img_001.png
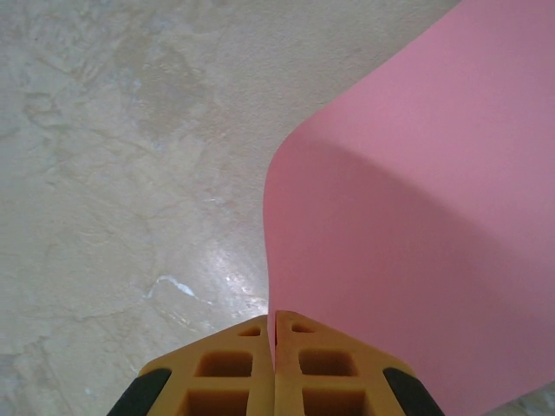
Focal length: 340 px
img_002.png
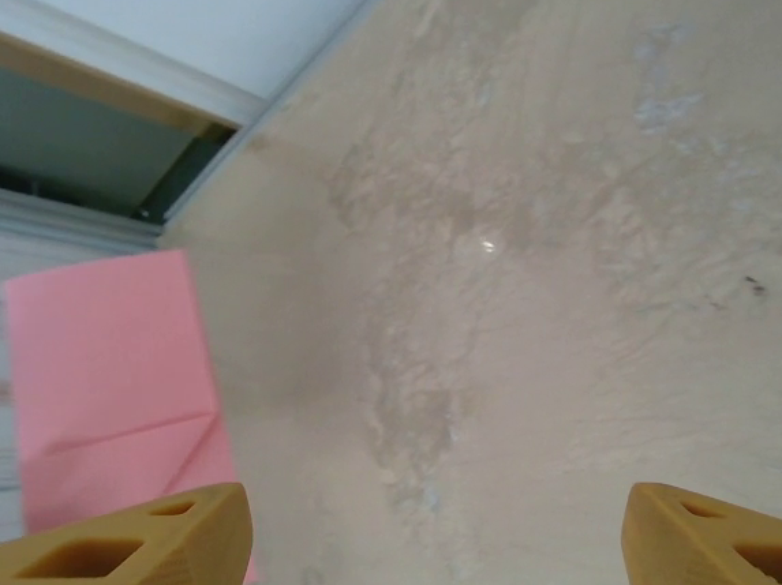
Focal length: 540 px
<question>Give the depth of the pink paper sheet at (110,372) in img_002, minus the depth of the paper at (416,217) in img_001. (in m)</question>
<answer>0.18 m</answer>
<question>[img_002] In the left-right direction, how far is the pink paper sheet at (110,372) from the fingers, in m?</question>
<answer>0.18 m to the left</answer>
